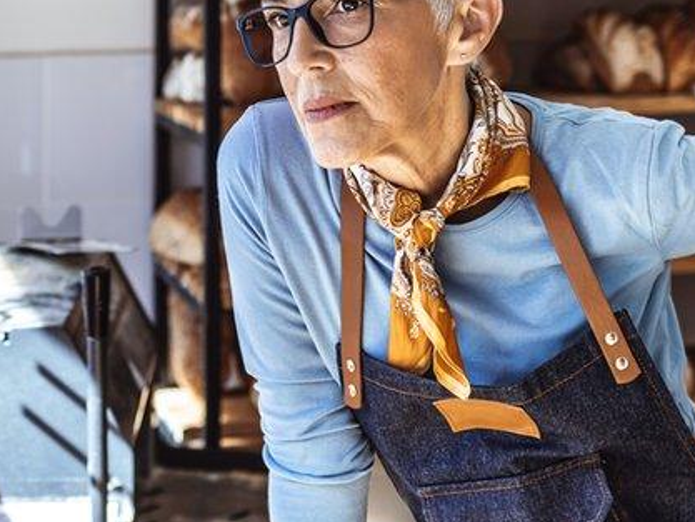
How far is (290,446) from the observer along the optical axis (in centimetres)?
163

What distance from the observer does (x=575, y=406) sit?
1580 millimetres

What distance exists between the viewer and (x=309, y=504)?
163 cm

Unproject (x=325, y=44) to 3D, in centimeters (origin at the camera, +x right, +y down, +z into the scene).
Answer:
(-2, -18, 139)

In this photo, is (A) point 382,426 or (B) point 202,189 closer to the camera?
(A) point 382,426

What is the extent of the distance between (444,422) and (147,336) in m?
1.23

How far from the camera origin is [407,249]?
1521mm

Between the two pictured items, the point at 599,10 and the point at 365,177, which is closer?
the point at 365,177

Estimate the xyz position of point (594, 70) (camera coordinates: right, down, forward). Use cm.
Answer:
(49, -38, 338)

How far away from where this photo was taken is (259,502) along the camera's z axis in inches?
111

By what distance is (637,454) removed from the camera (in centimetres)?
162

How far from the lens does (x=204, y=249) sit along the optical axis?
10.00ft

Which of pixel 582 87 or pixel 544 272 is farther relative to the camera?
pixel 582 87

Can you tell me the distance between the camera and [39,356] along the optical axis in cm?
190

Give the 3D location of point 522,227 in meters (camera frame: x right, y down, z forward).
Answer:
(0.16, -0.03, 1.56)

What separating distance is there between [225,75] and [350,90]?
1697 millimetres

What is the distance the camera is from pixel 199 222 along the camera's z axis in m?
3.15

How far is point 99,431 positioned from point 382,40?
0.64 m

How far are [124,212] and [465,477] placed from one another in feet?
6.34

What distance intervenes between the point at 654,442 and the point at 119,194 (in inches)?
77.8

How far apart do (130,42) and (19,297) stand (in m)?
1.37
